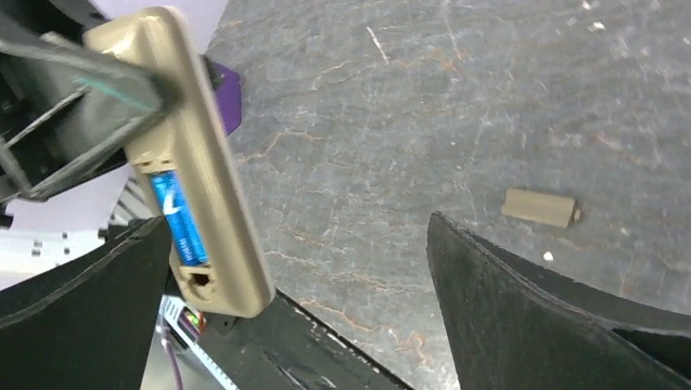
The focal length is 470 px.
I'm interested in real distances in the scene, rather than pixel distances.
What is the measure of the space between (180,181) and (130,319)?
0.248 feet

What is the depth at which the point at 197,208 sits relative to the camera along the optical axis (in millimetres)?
180

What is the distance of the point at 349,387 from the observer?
17.91 inches

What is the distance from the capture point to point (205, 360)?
1.883 feet

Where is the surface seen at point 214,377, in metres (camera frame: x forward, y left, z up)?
(0.559, 0.158, -0.219)

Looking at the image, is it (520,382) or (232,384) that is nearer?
(520,382)

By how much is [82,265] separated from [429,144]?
41.2cm

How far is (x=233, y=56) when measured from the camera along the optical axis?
72.8 cm

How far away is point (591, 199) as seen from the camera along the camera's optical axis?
382 mm

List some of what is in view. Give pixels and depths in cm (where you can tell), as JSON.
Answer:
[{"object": "remote", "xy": [189, 154], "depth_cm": 17.0}, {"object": "battery", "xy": [175, 219]}]

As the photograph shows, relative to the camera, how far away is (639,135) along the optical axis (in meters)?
0.374

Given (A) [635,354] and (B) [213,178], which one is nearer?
(A) [635,354]

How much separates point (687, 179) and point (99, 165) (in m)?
0.378

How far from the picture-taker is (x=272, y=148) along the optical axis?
2.016ft

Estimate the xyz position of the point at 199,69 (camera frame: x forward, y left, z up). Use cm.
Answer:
(16.4, 5.3, 4.5)

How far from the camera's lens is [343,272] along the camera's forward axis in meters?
0.496

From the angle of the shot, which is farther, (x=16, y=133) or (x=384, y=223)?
(x=384, y=223)

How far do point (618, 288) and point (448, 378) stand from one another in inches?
5.84
